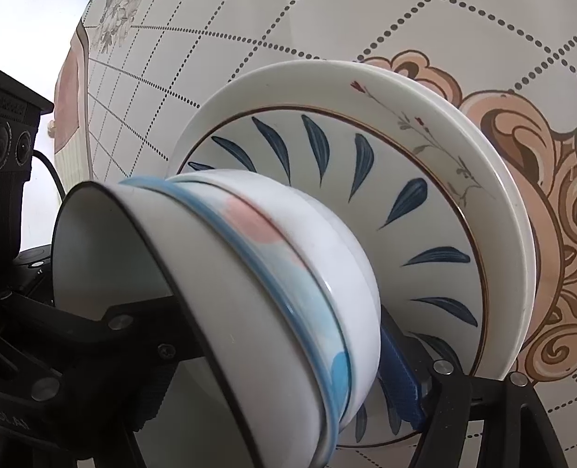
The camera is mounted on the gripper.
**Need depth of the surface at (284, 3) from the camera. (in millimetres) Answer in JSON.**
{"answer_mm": 93}

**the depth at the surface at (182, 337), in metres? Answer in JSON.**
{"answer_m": 0.071}

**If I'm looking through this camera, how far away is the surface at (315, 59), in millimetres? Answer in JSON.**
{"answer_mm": 94}

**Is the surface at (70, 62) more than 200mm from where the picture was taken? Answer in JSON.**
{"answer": true}

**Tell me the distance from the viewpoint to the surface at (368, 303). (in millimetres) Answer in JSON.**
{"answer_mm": 81}

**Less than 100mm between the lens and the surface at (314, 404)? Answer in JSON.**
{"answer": true}

